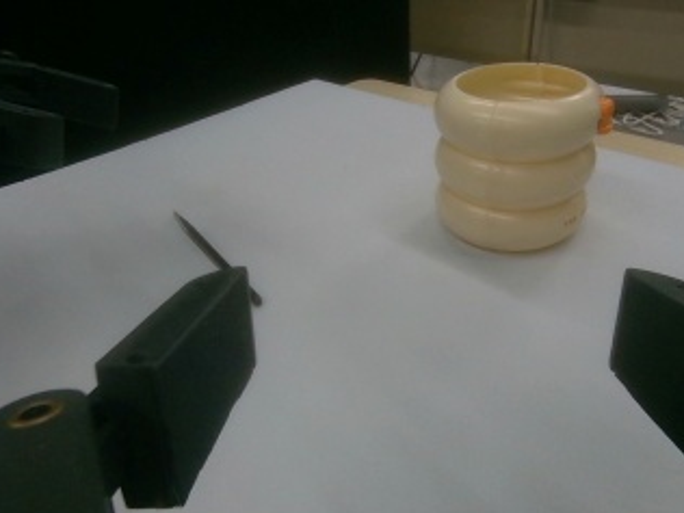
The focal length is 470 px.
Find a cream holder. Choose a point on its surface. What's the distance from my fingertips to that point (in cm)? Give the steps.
Where the fingertips would meet: at (425, 287), depth ~ 11.2 cm
Cream holder: at (516, 109), depth ~ 25.4 cm
Ahead = object depth - fingertip depth = 25.4 - 11.2 = 14.2 cm
Right of the fingertips ~ 6.0 cm
Down from the fingertips ~ -8.8 cm
Distance = sqrt(ahead**2 + right**2 + down**2) = sqrt(14.2**2 + 6.0**2 + (-8.8)**2) = 17.8 cm
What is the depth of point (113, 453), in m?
0.06
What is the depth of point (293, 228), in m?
0.35
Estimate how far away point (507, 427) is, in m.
0.21
